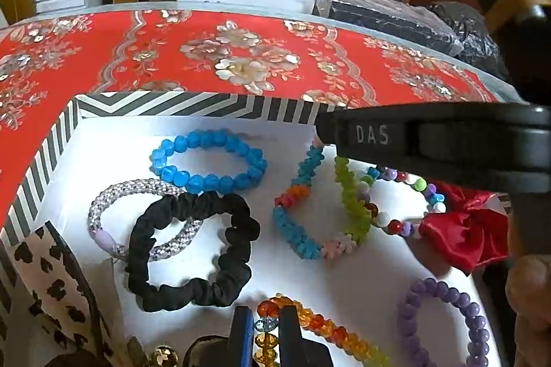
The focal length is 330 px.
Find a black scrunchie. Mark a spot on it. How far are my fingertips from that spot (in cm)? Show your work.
Where the fingertips would meet: pixel (266, 317), depth ~ 13.1 cm
Black scrunchie: pixel (182, 207), depth ~ 16.2 cm
Ahead = object depth - fingertip depth = 16.2 - 13.1 = 3.1 cm
Right of the fingertips ~ -4.3 cm
Down from the fingertips ~ -4.7 cm
Distance = sqrt(ahead**2 + right**2 + down**2) = sqrt(3.1**2 + (-4.3)**2 + (-4.7)**2) = 7.1 cm
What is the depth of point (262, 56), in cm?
31.8
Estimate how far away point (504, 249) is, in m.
0.17
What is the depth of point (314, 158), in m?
0.21
